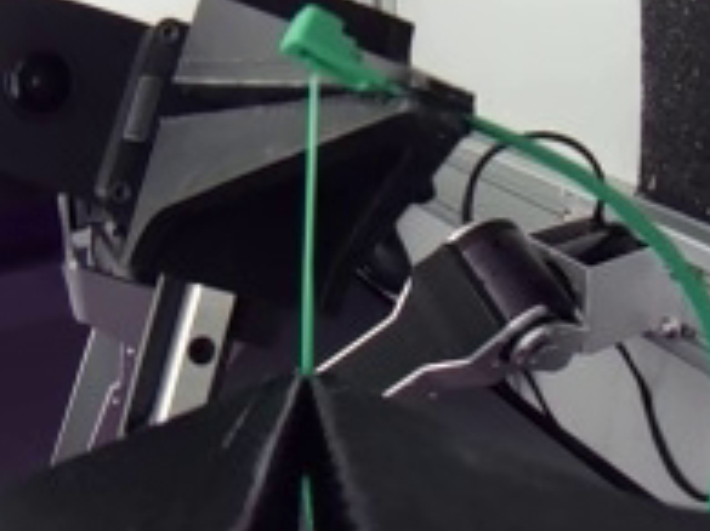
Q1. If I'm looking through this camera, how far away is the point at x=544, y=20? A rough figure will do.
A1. 0.57 m

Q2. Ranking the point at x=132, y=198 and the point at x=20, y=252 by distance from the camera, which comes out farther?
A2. the point at x=20, y=252

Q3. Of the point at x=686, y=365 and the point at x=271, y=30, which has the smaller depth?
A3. the point at x=271, y=30

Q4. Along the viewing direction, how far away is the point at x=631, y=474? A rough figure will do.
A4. 0.61 m

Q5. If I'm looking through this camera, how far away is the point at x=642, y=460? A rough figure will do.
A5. 0.59 m

